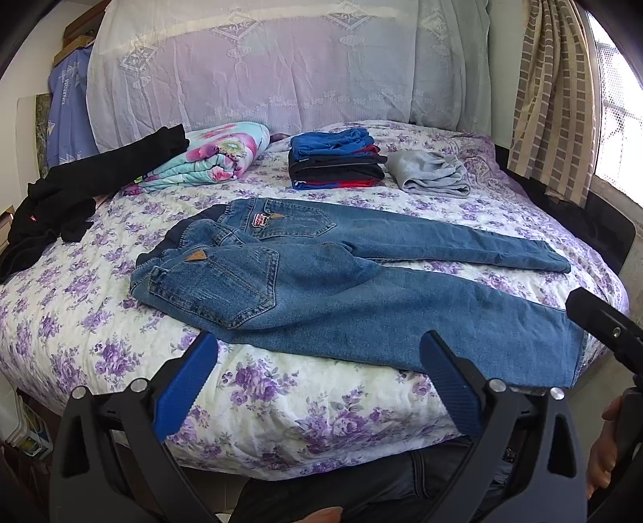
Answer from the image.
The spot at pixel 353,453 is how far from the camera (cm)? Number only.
20.6

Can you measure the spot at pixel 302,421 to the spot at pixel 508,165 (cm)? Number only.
101.9

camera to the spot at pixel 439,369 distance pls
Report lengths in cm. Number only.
8.8

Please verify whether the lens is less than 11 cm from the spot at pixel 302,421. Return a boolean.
false

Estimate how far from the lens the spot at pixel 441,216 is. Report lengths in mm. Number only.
477

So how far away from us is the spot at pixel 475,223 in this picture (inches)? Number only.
18.1

